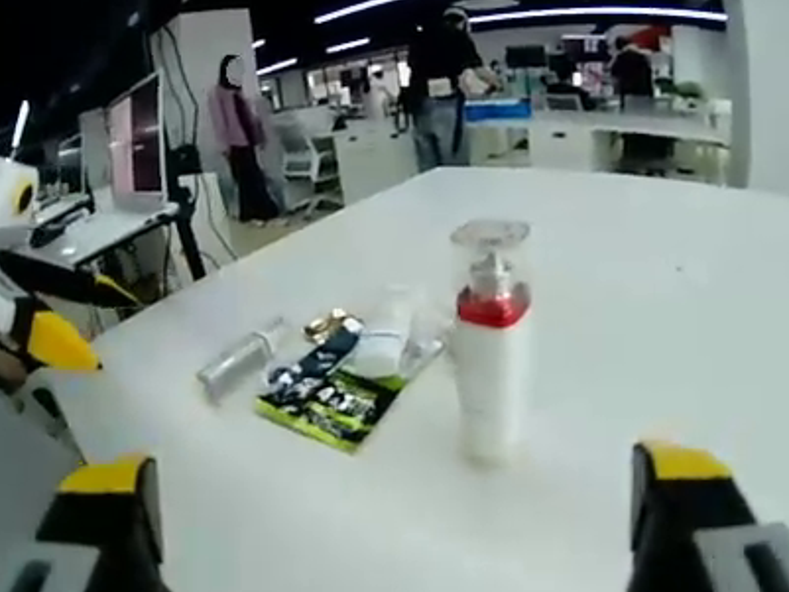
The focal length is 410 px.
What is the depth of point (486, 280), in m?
0.219
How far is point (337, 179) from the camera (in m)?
3.633
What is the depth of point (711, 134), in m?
1.815
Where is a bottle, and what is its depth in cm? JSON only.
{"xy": [490, 343], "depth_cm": 22.2}
